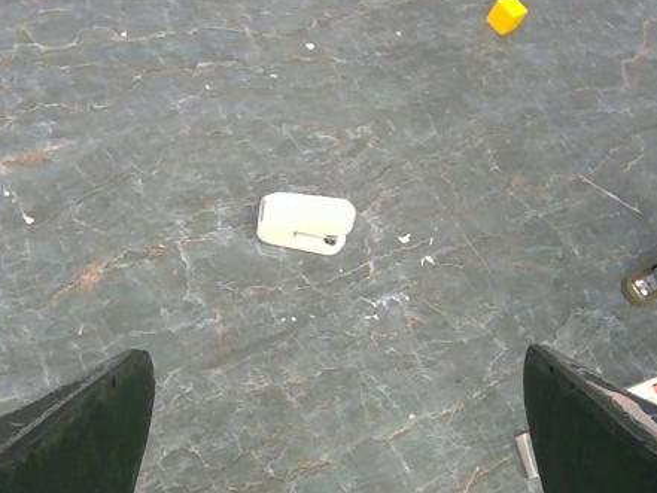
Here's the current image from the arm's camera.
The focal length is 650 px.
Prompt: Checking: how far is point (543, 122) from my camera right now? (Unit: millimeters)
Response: About 624 millimeters

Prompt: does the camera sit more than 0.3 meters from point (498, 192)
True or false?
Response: True

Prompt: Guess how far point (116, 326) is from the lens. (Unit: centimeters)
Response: About 40.3 centimeters

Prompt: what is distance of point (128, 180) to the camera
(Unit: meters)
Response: About 0.458 meters

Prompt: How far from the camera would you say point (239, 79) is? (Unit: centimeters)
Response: About 53.6 centimeters

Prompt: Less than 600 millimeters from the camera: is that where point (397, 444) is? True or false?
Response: True

